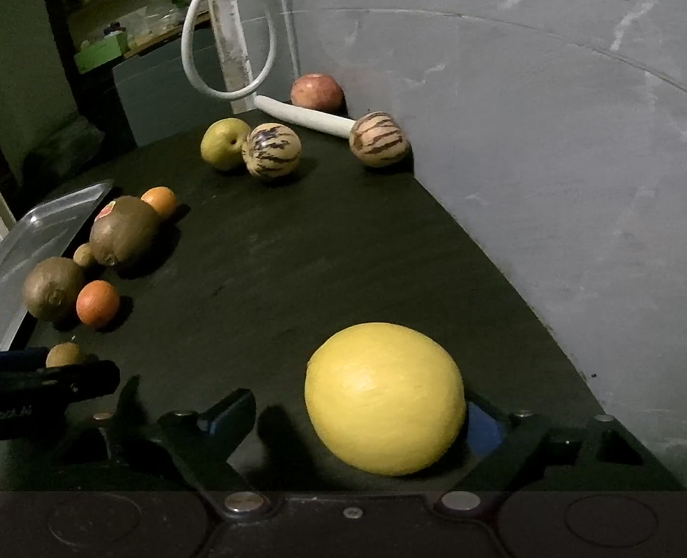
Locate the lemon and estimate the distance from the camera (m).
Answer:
(385, 405), 0.109 m

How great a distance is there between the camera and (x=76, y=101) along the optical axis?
1.41 meters

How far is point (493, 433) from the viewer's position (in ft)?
0.32

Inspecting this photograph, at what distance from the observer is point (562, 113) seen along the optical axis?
12.8 centimetres

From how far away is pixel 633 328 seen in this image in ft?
0.39

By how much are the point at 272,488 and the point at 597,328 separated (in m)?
0.17

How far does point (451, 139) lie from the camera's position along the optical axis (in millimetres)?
229

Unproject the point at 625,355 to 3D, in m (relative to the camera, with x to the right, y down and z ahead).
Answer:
(0.125, 0.031, 0.126)

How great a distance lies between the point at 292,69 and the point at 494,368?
73.4 cm

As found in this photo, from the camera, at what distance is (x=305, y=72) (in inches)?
24.12

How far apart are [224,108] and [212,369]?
110.4 centimetres

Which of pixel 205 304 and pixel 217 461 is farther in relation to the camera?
pixel 205 304

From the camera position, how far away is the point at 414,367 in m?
0.12

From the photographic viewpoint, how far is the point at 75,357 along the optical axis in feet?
0.59

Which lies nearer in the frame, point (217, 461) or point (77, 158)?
point (217, 461)

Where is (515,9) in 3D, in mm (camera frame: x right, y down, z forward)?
(78, -128, 124)

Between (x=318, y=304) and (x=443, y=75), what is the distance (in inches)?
6.58

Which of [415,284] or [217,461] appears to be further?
[415,284]
